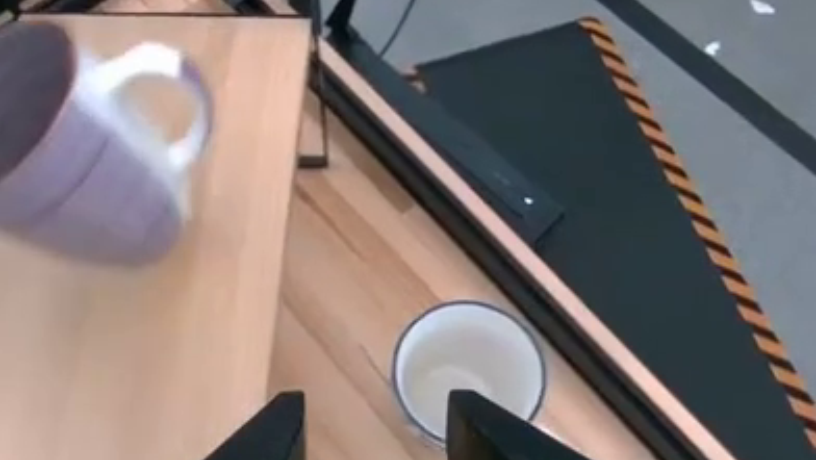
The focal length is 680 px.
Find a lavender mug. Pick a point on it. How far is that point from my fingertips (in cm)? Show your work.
Where the fingertips would meet: at (383, 414), depth ≈ 10.9 cm
Lavender mug: at (82, 173), depth ≈ 27.2 cm
Forward = object depth - fingertip depth = 27.2 - 10.9 = 16.3 cm
Right of the fingertips ≈ -10.5 cm
Down from the fingertips ≈ -6.9 cm
Distance = √(forward² + right² + down²) = √(16.3² + (-10.5)² + (-6.9)²) = 20.6 cm
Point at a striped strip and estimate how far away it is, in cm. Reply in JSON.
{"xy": [789, 379], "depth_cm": 135.1}
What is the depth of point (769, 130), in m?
1.570
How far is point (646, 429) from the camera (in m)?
0.461
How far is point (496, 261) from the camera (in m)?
0.506
